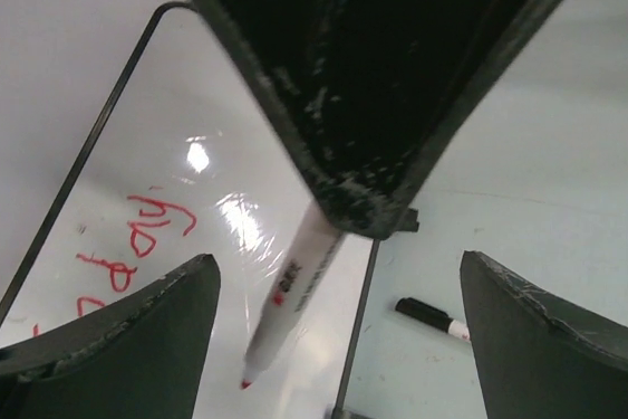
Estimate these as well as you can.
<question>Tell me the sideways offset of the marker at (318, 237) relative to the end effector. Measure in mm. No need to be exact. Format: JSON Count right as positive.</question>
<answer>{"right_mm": -4}</answer>
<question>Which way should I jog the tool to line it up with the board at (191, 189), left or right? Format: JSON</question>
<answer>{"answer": "left"}</answer>
